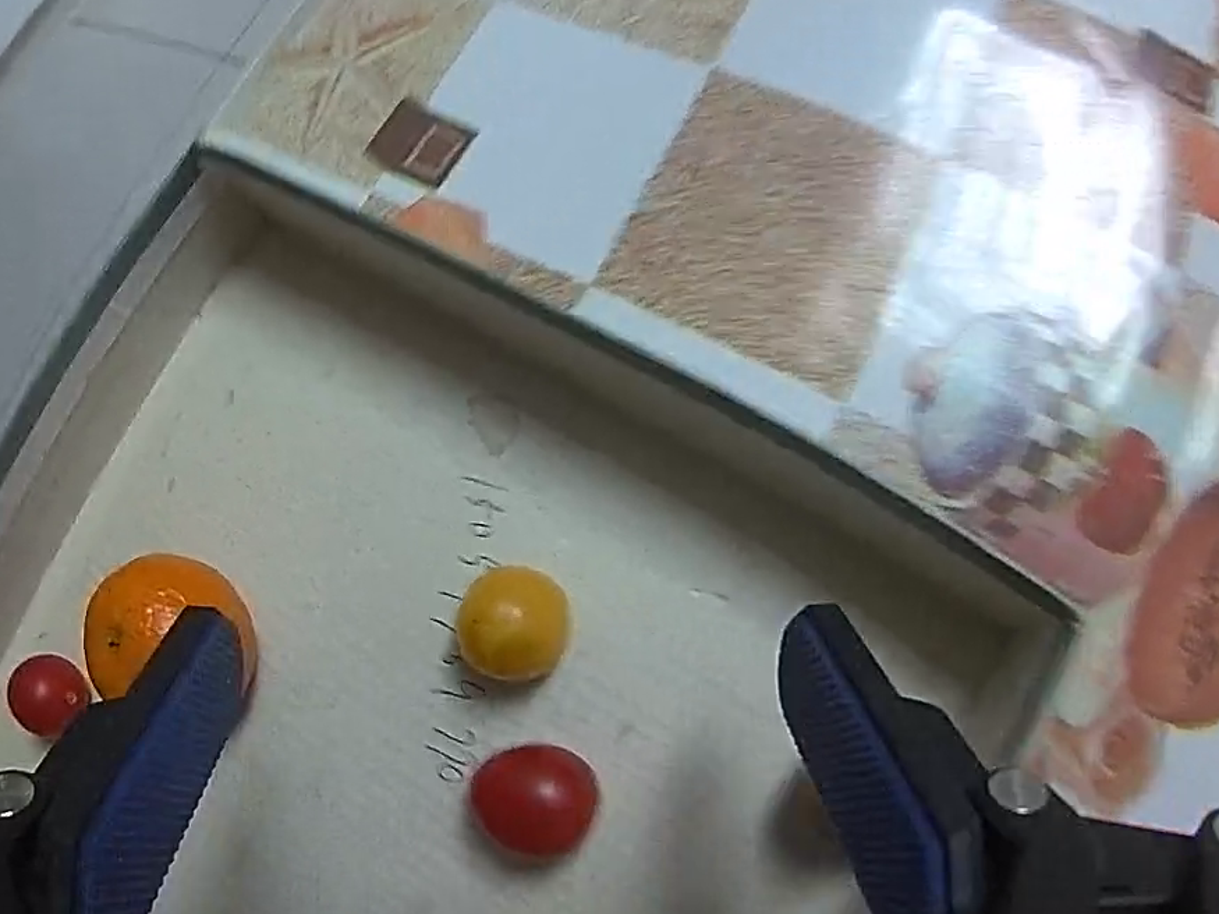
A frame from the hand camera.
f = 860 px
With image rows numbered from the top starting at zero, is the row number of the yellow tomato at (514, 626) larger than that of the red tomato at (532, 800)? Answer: No.
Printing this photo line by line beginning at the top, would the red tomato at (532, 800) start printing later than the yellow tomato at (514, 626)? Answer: Yes.
